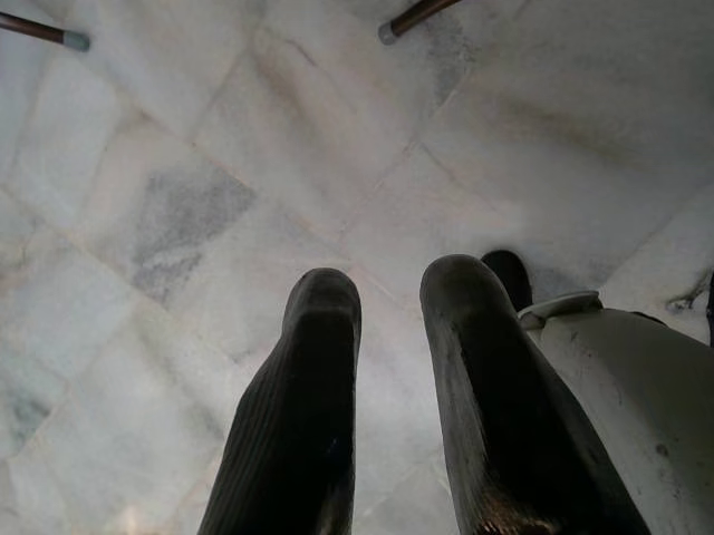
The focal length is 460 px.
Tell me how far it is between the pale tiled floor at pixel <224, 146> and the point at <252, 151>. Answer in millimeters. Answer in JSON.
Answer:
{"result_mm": 48}
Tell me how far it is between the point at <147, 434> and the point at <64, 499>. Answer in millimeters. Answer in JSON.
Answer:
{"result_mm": 247}
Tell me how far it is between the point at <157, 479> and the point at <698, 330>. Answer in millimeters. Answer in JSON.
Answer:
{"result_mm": 895}
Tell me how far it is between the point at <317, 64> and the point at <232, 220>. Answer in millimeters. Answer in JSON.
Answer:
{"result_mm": 268}
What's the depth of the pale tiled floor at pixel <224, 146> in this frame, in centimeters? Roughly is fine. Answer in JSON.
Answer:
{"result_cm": 71}
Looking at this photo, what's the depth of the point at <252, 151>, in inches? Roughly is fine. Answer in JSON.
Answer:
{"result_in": 28}
